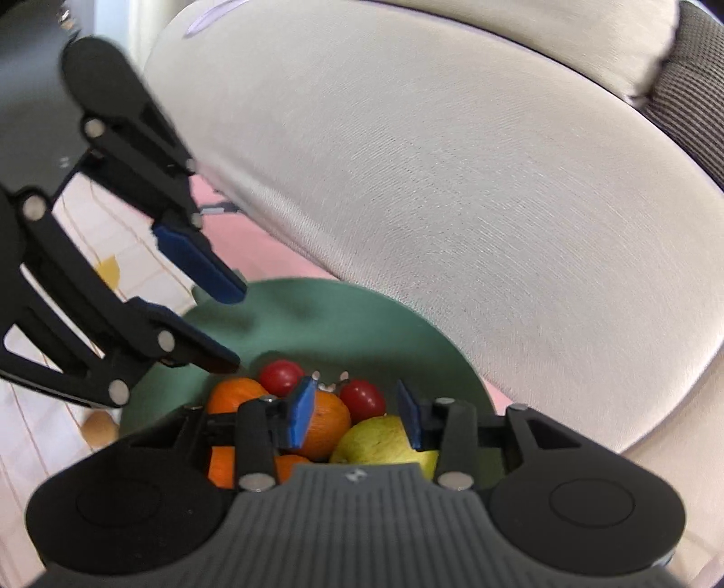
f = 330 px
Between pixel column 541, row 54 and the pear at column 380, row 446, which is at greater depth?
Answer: pixel column 541, row 54
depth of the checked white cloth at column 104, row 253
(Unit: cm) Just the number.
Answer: 28.3
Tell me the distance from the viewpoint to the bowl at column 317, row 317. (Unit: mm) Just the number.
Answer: 232
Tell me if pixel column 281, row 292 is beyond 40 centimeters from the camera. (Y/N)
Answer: N.
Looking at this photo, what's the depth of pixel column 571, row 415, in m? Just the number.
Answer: 0.278
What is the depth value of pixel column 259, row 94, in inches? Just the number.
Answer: 13.5
